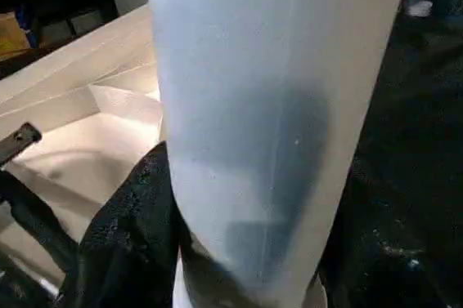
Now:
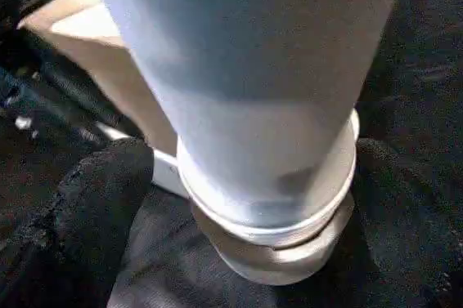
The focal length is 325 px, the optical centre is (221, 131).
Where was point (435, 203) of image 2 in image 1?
on the gripper
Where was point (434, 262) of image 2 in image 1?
on the gripper
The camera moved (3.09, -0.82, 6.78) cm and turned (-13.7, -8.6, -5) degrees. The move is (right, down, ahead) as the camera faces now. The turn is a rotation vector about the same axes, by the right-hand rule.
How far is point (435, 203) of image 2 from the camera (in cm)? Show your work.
Match in image 1: it moves with the camera, so can't triangulate
Estimated depth ≈ 6.5 cm
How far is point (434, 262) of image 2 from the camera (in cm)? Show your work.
Match in image 1: it moves with the camera, so can't triangulate
Estimated depth ≈ 6.0 cm
